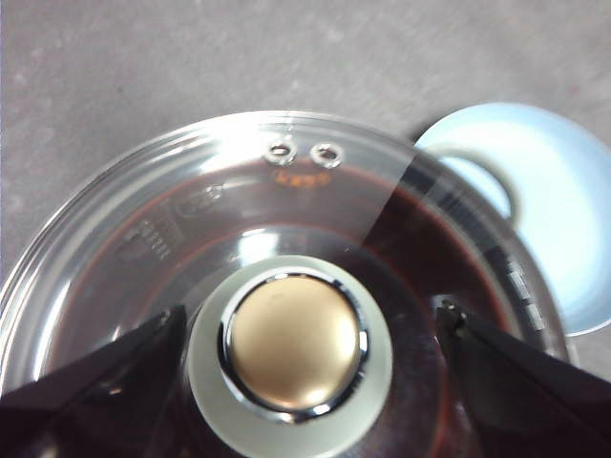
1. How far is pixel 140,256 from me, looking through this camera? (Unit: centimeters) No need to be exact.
Roughly 23cm.
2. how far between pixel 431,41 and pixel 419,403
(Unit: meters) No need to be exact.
Roughly 0.36m.
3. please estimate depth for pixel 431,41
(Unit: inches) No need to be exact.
Roughly 17in.
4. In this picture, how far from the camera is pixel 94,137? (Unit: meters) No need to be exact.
Roughly 0.37m.
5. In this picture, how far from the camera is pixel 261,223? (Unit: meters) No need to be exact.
Roughly 0.25m.
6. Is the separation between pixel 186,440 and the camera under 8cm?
No.
